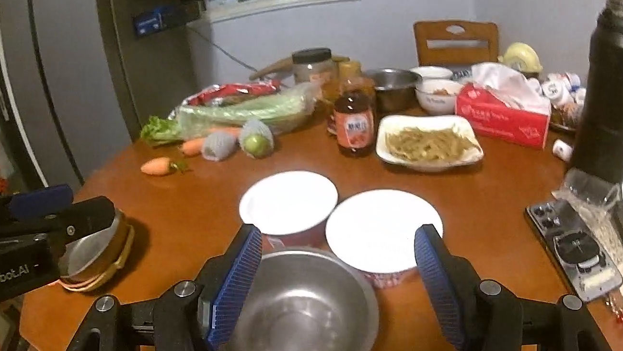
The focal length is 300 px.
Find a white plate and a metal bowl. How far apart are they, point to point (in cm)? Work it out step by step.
White plate: pixel (286, 203), depth ≈ 33.6 cm
Metal bowl: pixel (307, 324), depth ≈ 23.5 cm
Difference across the image ≈ 10.2 cm
Depth difference = 33.6 - 23.5 = 10.1 cm
Total distance = √(difference across the image² + depth difference²) = √(10.2² + 10.1²) = 14.4 cm
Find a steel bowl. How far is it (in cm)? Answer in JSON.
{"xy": [389, 97], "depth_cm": 60.1}
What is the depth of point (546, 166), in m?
0.399
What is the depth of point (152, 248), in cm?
32.6
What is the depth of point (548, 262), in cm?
25.0
